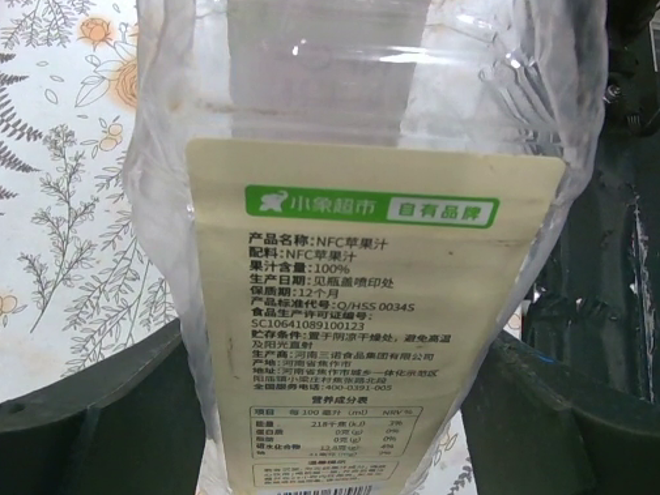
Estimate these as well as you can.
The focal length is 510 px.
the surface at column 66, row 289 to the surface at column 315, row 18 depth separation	194 mm
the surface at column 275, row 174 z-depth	68 mm
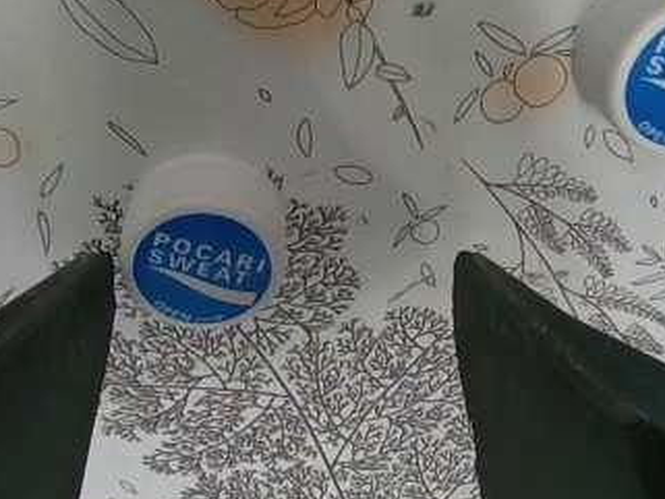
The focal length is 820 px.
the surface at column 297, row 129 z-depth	145 mm
